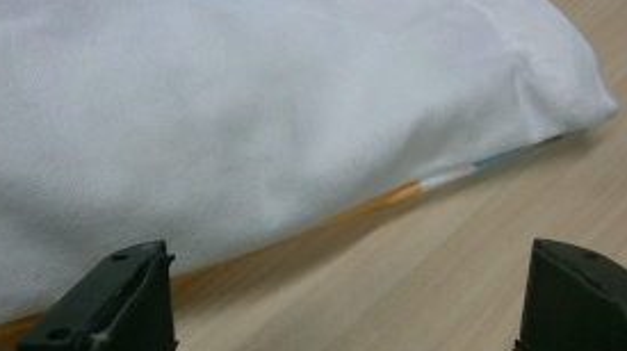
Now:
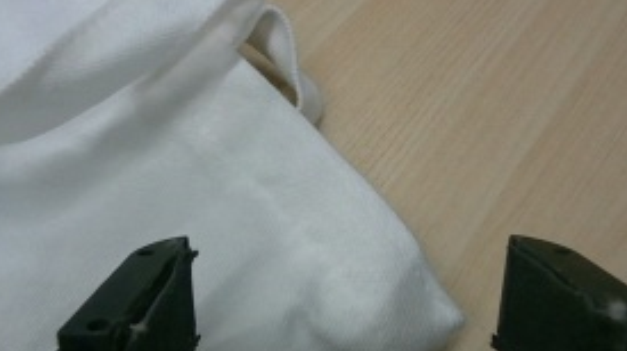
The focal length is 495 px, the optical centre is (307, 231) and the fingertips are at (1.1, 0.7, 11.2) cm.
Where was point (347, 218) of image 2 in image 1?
[548, 29]
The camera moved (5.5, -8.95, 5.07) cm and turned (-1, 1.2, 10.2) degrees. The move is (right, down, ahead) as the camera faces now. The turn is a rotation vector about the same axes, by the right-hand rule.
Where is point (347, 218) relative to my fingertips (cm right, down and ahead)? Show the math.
In image 1: (548, 29)
Lens distortion: small
With the camera's turn undone = (548, 29) rotated by (1, -1.2, -10.2) degrees = (497, -18)
Disparity in y = -18 − 218 = -236 px
Pixels from centre = -18 − 231 = -249 px
Depth = (focal length × move down − pixels from centre × move ahead) ÷ disparity = (495 × (-8.95) − (-249) × 5.07) ÷ (-236) = (-4430.25 − (-1262.43)) ÷ (-236) = -3167.82 ÷ (-236) = 13.4 cm
Right of the camera = (x − centre x) × depth ÷ focal length = (347 − 307) × 13.4 ÷ 495 = 1.1 cm
Down from the camera = (y − centre y) × depth ÷ focal length = (218 − 231) × 13.4 ÷ 495 = -0.4 cm
From the fingertips = (right, down, depth) − fingertips = (1.1, -0.4, 13.4) − (1.1, 0.7, 11.2) = (0.0, -1.1, 2.2) cm
Between the fingers? no
